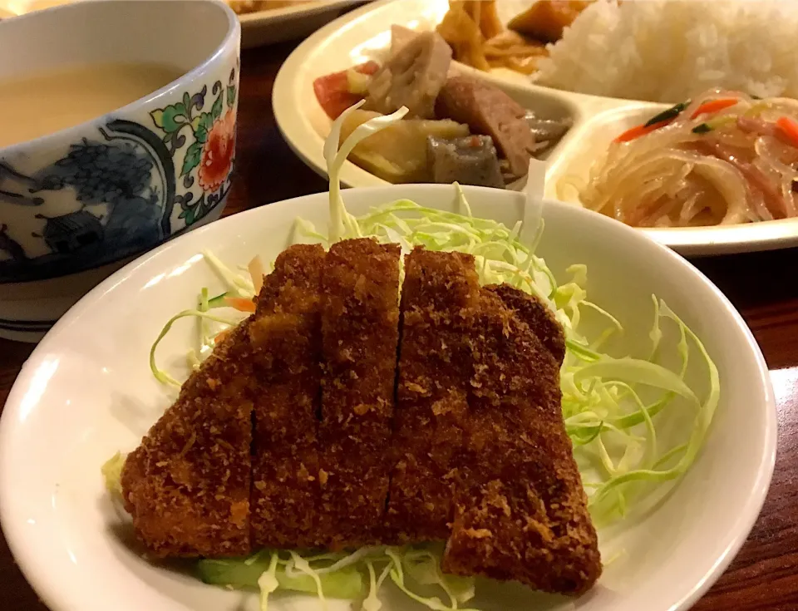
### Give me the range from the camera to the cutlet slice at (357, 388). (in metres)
Close to 0.257 m.

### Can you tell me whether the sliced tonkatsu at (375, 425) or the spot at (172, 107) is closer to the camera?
The nearer one is the sliced tonkatsu at (375, 425).

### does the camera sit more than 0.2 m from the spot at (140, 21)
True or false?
true

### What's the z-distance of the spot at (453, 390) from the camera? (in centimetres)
25.7 cm, roughly.

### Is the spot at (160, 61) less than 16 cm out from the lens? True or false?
false

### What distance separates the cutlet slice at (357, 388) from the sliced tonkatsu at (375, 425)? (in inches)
0.4 in or so.

